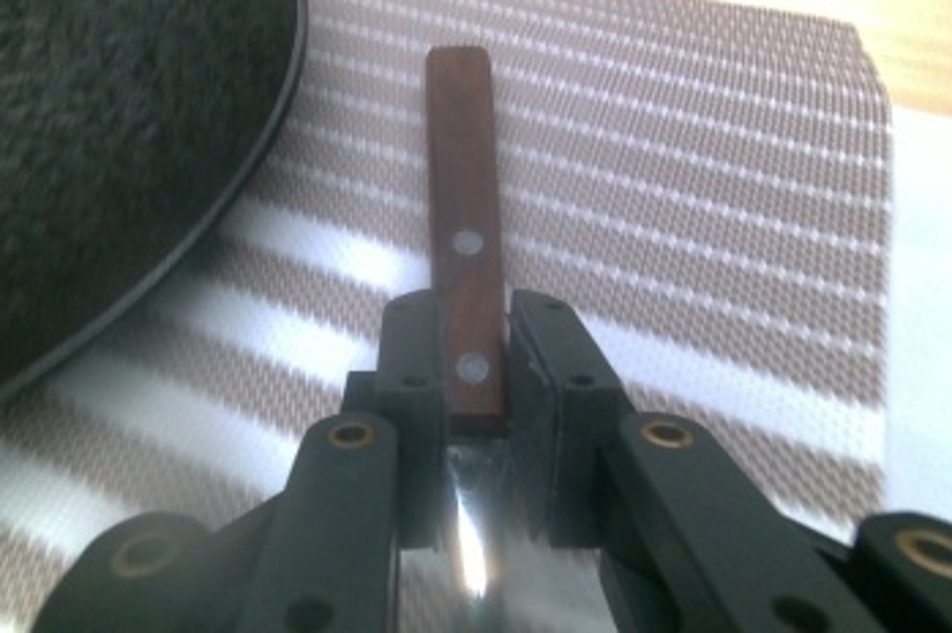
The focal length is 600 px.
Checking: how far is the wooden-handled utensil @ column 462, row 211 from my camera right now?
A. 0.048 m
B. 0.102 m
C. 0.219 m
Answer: B
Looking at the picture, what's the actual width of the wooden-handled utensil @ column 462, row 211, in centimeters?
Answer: 1.2 cm
